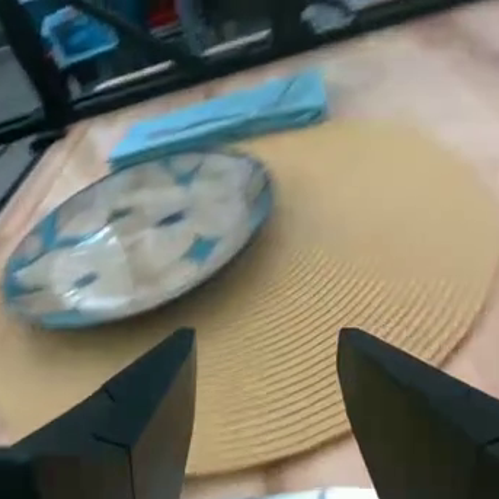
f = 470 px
1. Along the approach axis only, how far from the fingertips to the placemat seen at column 373, row 255? Tell me briefly.
Close to 17 cm.
2. to reach the placemat seen at column 373, row 255 do the jaws go right?
yes
